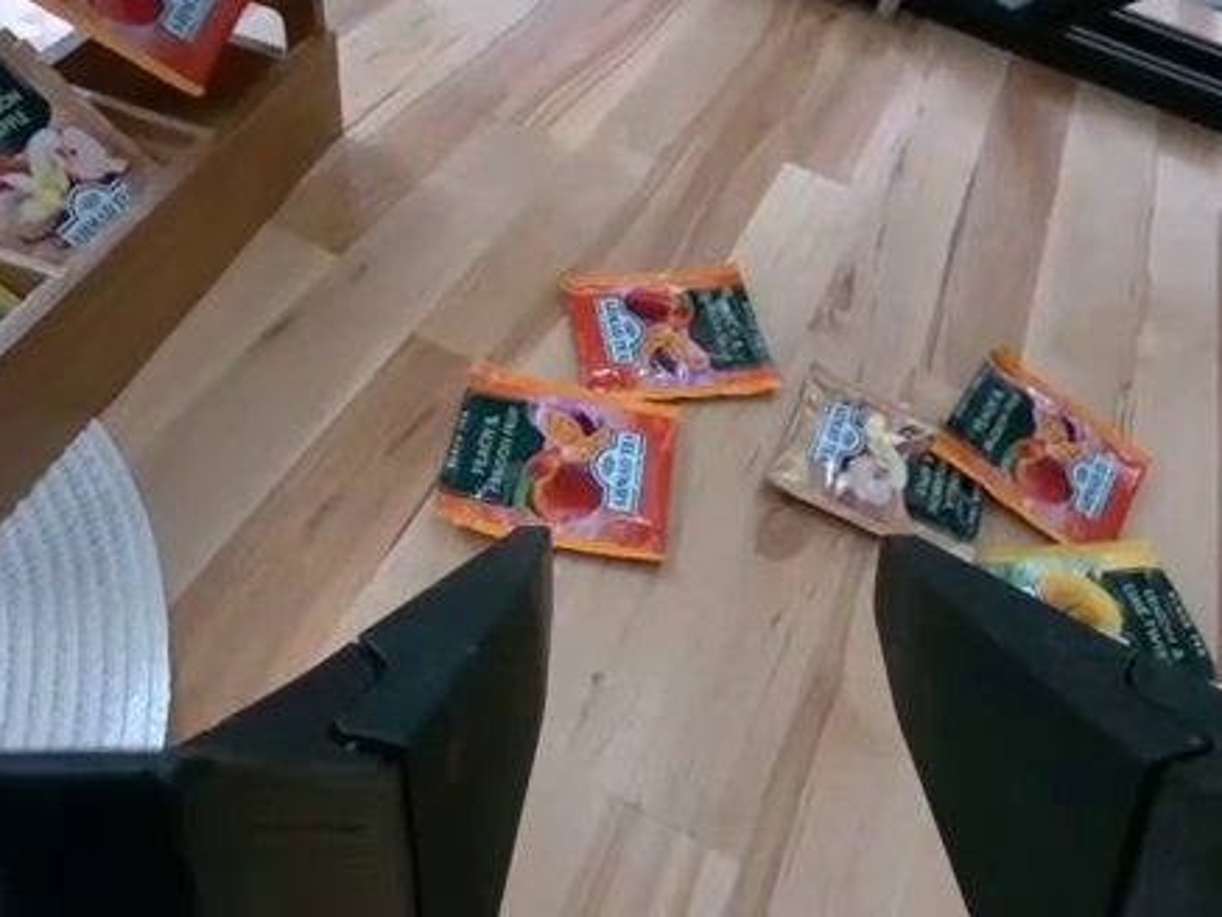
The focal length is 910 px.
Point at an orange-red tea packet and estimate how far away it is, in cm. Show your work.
Location: (555, 465)
Edges: (452, 442), (668, 486)
Apparent span = √((668 − 452)² + (486 − 442)²) = 220 px
Physical span ≈ 7.4 cm
Depth = focal length × physical span / apparent span = 910 × 7.4 / 220 = 30.6 cm
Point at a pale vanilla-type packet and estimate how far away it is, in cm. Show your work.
Location: (859, 465)
Edges: (788, 422), (980, 514)
Apparent span = √((980 − 788)² + (514 − 422)²) = 213 px
Physical span ≈ 7.6 cm
Depth = focal length × physical span / apparent span = 910 × 7.6 / 213 = 32.5 cm
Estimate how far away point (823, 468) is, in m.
0.324
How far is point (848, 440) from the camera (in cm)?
33.3
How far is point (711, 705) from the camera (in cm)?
26.8
